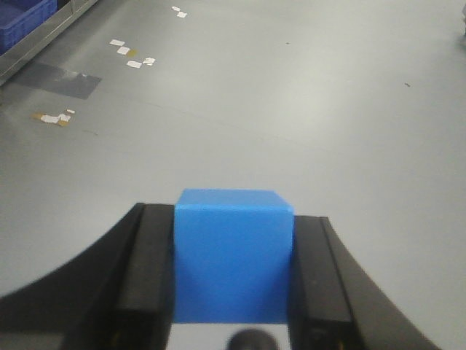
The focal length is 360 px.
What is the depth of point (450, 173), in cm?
148.5
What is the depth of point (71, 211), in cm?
115.5
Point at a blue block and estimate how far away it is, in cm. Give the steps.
Location: (233, 266)
Opposite edges: (233, 322), (234, 189)
Size in the image = sqrt((234 - 233)**2 + (322 - 189)**2) = 133 px
Real size ~ 4.1 cm
Distance = focal length * real size / size in the image = 360 * 4.1 / 133 = 11.1 cm
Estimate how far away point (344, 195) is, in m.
1.336
